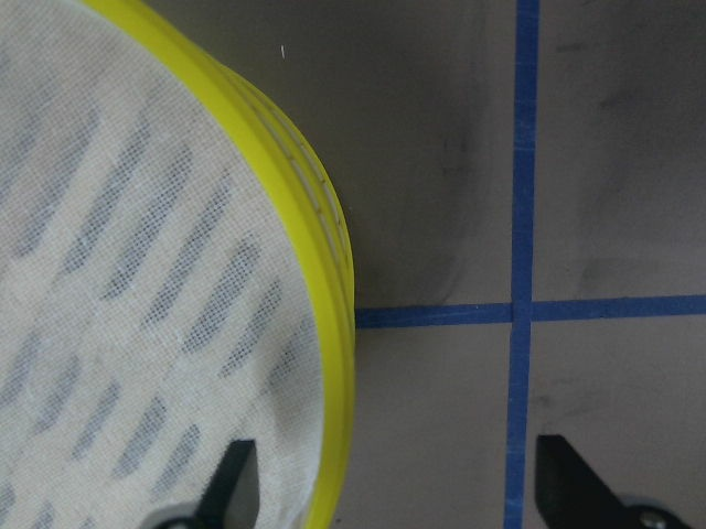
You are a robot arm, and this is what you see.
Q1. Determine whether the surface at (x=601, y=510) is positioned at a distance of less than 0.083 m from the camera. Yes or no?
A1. no

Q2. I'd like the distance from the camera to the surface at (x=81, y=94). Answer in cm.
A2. 13.9 cm

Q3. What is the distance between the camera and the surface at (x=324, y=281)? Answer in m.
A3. 0.118 m

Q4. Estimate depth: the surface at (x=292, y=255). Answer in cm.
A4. 14.7 cm

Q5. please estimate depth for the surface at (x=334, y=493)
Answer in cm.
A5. 13.0 cm

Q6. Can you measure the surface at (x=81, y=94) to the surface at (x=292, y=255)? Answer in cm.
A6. 7.3 cm

